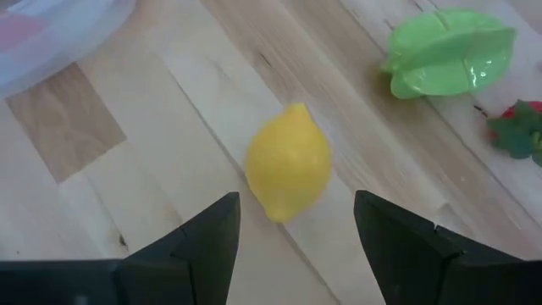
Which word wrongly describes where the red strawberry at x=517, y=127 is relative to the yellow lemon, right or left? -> left
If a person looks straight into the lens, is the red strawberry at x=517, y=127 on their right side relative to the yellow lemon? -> no
